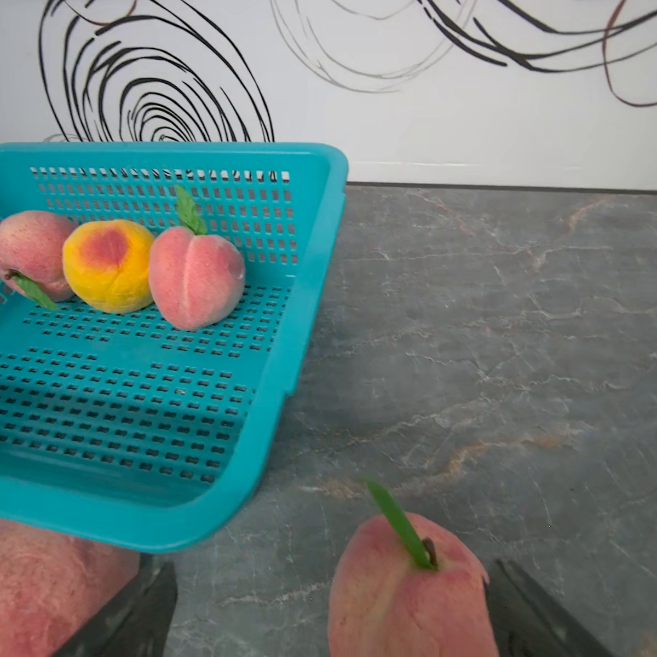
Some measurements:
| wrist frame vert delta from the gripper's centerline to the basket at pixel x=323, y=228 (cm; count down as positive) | -3.9 |
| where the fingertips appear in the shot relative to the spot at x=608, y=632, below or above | above |
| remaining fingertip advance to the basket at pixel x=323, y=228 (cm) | 15.9 |
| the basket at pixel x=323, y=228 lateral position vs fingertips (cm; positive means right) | -0.7 |
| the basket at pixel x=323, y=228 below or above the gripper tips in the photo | above |
